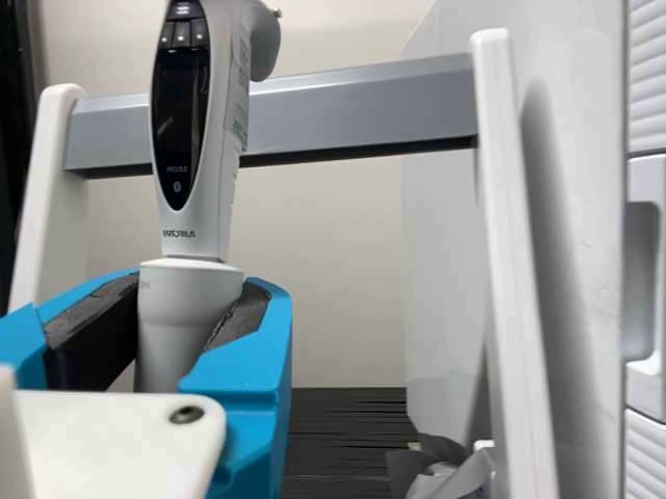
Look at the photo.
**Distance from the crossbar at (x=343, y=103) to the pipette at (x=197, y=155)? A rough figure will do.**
16 cm

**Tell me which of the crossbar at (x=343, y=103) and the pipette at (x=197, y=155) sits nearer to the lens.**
the pipette

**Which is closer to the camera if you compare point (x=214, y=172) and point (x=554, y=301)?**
point (x=214, y=172)

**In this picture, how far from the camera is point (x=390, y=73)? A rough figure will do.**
25 cm

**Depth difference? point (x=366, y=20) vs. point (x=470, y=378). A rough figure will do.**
57 cm

